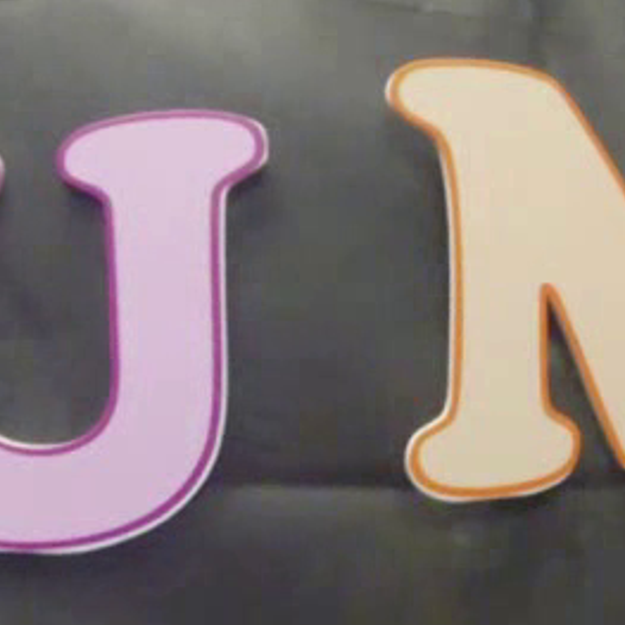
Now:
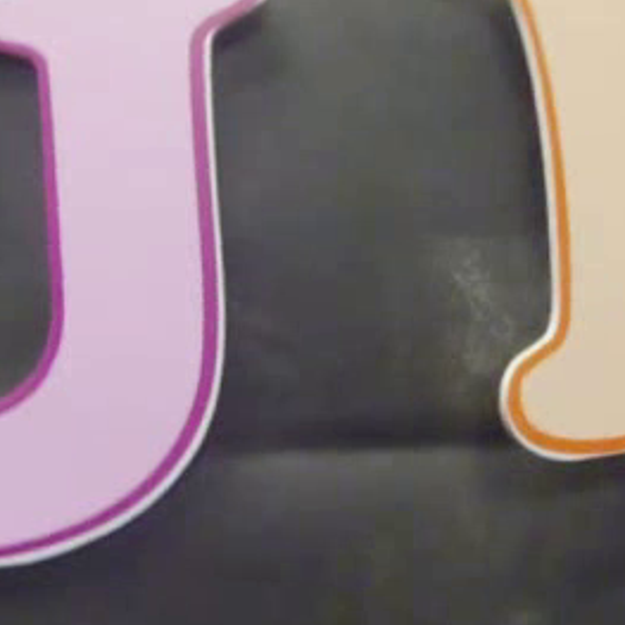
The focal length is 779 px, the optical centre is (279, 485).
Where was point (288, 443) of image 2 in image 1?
[267, 480]
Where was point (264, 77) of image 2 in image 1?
[262, 219]
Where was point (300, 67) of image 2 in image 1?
[288, 206]
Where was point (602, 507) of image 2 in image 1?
[494, 535]
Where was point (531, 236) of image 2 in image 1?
[440, 342]
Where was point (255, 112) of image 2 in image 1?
[254, 247]
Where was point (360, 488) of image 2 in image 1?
[313, 514]
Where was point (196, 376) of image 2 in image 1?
[205, 433]
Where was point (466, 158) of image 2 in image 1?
[402, 285]
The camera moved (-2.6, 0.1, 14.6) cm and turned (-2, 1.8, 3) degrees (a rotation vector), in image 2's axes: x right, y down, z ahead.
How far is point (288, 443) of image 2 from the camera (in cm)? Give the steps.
In image 1: (267, 480)
Lens distortion: too large to triangulate
Depth ≈ 30.6 cm
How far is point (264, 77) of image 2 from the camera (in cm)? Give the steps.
In image 1: (262, 219)
Lens distortion: too large to triangulate
Depth ≈ 27.7 cm
